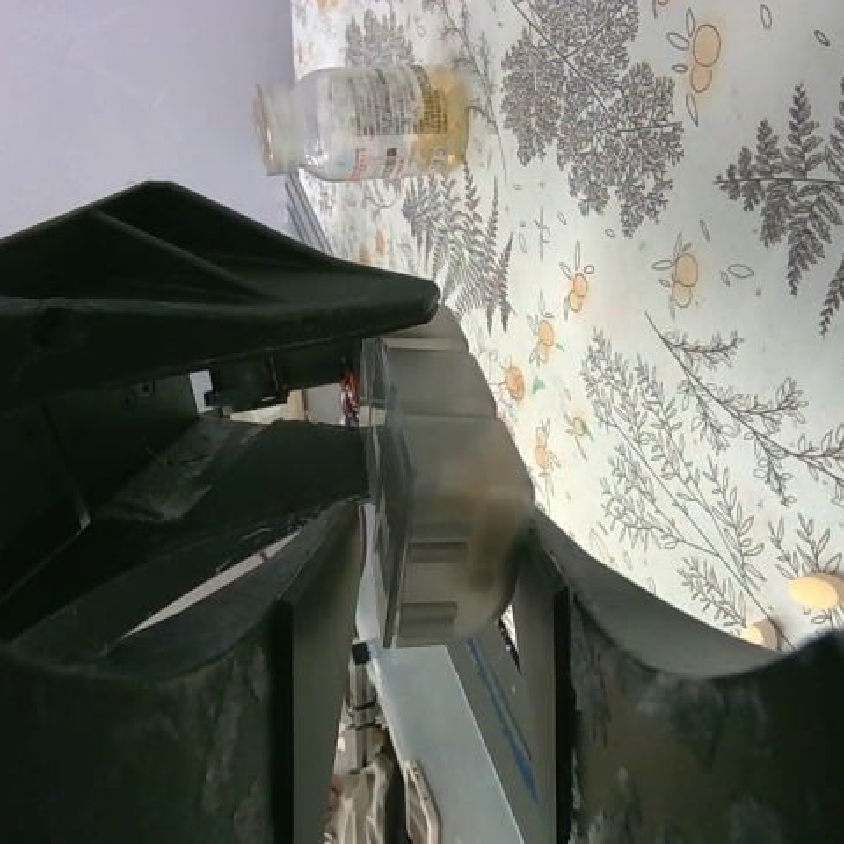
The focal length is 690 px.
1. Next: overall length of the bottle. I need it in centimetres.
9.8
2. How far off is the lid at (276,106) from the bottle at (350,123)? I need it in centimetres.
3.3
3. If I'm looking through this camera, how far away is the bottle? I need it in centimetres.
31.0
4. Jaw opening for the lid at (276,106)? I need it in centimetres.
2.0
